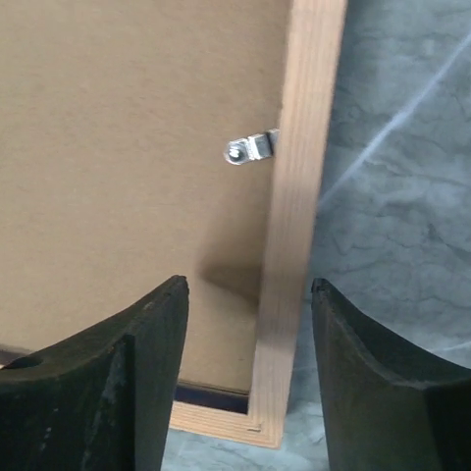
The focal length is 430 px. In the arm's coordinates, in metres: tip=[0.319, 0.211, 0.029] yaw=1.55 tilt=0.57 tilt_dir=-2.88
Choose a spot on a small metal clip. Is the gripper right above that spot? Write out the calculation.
Small metal clip: pixel (249, 149)
Going straight down, the gripper lands at: (254, 275)
Error right in the image ~ 0.000 m
Error up in the image ~ 0.046 m
Image right, in the arm's axes = (cos(yaw), sin(yaw)) = (cos(1.55), sin(1.55)) = (0.021, 1.000)
Image up, in the arm's axes = (-sin(yaw), cos(yaw)) = (-1.000, 0.021)
Move = error right * image right + error up * image up = 0.000 * (0.021, 1.000) + 0.046 * (-1.000, 0.021) = (-0.046, 0.001) m
Goal = tip + move = (0.319, 0.211) + (-0.046, 0.001) = (0.273, 0.212) m
Distance to move = sqrt((-0.046)**2 + 0.001**2) = 0.046 m
Lined up (within 0.02 m)? 0.046 >= 0.02, so no
